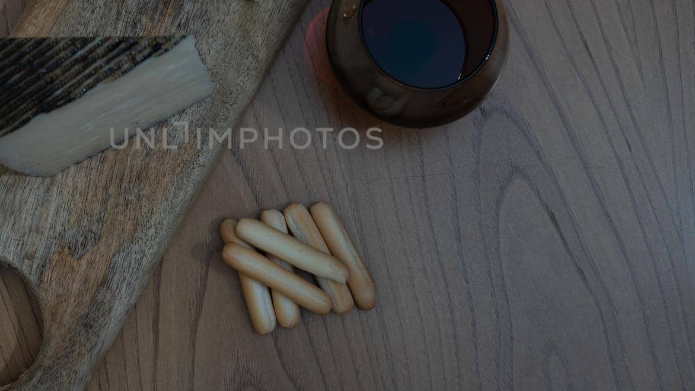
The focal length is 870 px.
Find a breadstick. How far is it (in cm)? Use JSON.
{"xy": [277, 298], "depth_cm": 48.8}
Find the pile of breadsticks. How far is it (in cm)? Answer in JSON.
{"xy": [291, 253], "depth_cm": 48.2}
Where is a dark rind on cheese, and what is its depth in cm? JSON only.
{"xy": [42, 75], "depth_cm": 41.8}
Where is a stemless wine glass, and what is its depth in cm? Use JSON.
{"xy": [416, 37], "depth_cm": 47.5}
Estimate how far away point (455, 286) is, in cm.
50.2
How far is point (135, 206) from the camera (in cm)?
46.4
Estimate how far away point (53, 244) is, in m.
0.459
